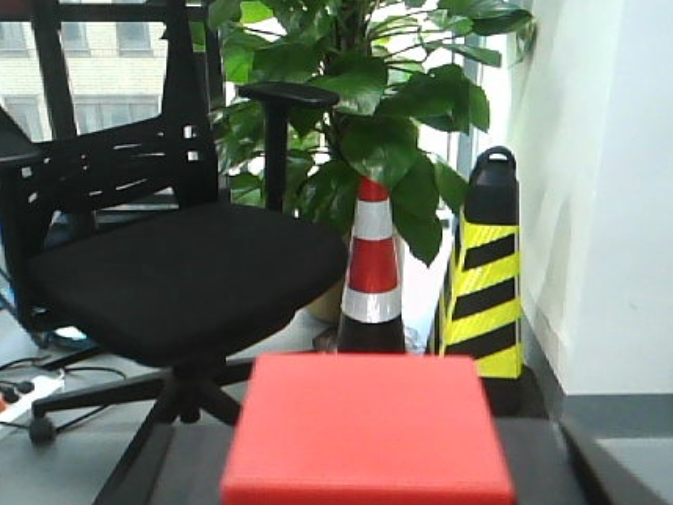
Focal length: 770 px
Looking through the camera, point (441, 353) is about 5.5 feet away.
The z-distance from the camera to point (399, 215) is 6.2 feet.
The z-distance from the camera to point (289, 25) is 5.5 feet.
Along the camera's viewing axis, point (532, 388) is 5.8 feet out.
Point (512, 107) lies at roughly 6.7 feet from the camera.
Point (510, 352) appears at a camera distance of 5.4 feet.
